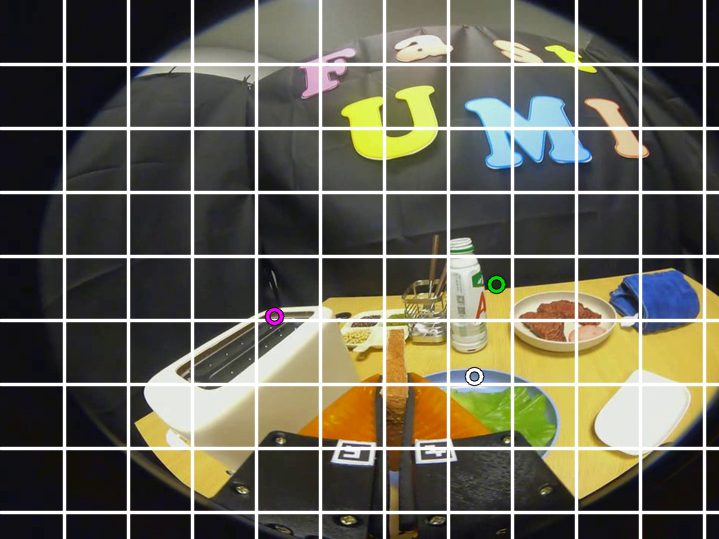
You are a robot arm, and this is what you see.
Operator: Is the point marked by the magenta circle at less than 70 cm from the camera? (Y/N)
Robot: Y
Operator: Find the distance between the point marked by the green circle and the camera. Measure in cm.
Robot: About 61 cm
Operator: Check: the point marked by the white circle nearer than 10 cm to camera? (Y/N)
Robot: N
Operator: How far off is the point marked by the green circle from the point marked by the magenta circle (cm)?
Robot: About 59 cm
